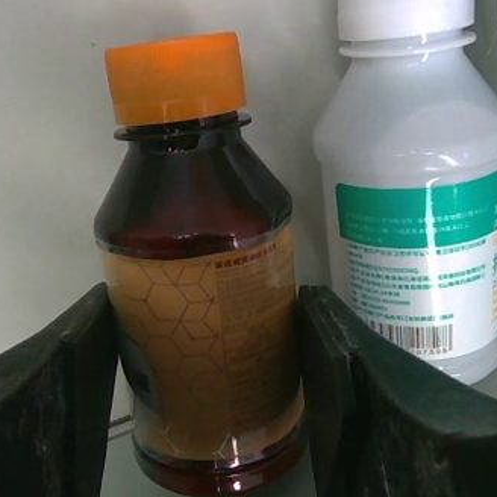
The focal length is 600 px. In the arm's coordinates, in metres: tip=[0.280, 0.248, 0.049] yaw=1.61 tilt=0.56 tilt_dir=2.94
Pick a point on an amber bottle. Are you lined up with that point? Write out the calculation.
Amber bottle: pixel (193, 229)
Spot straight below the gripper: (210, 294)
Offset right in the image ≈ -0.006 m
Offset up in the image ≈ 0.026 m
Image right, in the arm's axes = (cos(yaw), sin(yaw)) = (cos(1.61), sin(1.61)) = (-0.039, 0.999)
Image up, in the arm's axes = (-sin(yaw), cos(yaw)) = (-0.999, -0.039)
Move = offset right * image right + offset up * image up = -0.006 * (-0.039, 0.999) + 0.026 * (-0.999, -0.039) = (-0.026, -0.007) m
New position = tip + move = (0.280, 0.248) + (-0.026, -0.007) = (0.254, 0.241) m
Distance to move = sqrt((-0.026)^2 + (-0.007)^2) = 0.027 m
Lined up (within 0.02 m)? 0.027 >= 0.02, so no
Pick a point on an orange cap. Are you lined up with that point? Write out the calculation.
Orange cap: pixel (190, 78)
Spot straight below the gripper: (210, 294)
Offset right in the image ≈ -0.005 m
Offset up in the image ≈ 0.054 m
Image right, in the arm's axes = (cos(yaw), sin(yaw)) = (cos(1.61), sin(1.61)) = (-0.039, 0.999)
Image up, in the arm's axes = (-sin(yaw), cos(yaw)) = (-0.999, -0.039)
Move = offset right * image right + offset up * image up = -0.005 * (-0.039, 0.999) + 0.054 * (-0.999, -0.039) = (-0.054, -0.007) m
New position = tip + move = (0.280, 0.248) + (-0.054, -0.007) = (0.226, 0.241) m
Distance to move = sqrt((-0.054)^2 + (-0.007)^2) = 0.054 m
Lined up (within 0.02 m)? 0.054 >= 0.02, so no
